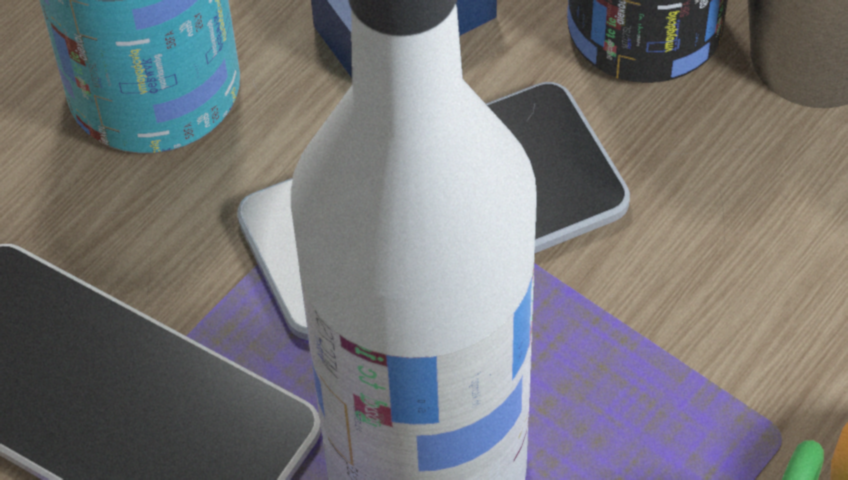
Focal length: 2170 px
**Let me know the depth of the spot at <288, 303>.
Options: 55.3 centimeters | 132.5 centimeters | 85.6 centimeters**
85.6 centimeters

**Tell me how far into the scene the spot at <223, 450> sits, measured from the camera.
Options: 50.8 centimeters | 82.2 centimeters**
82.2 centimeters

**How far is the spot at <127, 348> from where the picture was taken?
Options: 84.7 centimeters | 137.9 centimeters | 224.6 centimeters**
84.7 centimeters

